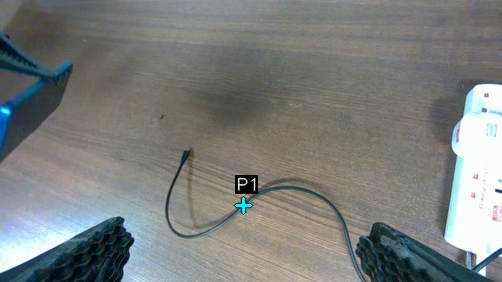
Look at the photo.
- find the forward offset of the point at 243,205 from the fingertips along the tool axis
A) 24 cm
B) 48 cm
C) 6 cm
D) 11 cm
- A)
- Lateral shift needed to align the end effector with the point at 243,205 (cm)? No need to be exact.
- 1 cm to the left
